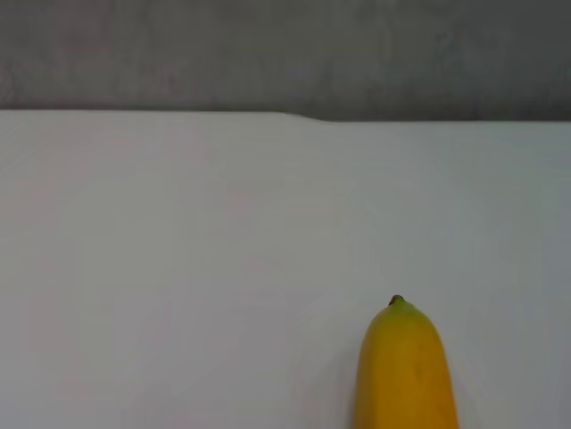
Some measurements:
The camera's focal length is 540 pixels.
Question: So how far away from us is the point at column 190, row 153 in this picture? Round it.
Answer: 17 in

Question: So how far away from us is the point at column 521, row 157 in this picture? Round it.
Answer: 17 in

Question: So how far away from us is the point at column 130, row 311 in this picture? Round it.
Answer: 11 in

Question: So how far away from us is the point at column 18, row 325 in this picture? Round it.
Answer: 10 in

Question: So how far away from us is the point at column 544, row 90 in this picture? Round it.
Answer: 20 in

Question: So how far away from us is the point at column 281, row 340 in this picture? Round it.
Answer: 11 in

